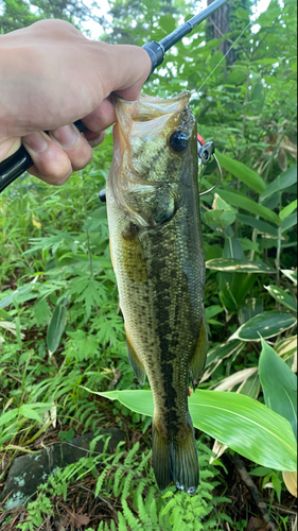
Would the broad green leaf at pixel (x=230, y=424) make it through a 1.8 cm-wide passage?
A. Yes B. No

B. No

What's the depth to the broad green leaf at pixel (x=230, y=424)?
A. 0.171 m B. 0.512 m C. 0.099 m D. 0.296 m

D. 0.296 m

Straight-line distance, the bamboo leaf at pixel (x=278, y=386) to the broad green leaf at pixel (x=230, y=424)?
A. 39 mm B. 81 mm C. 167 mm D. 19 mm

B. 81 mm

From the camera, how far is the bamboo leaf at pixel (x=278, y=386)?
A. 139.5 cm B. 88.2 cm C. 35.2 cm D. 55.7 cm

C. 35.2 cm

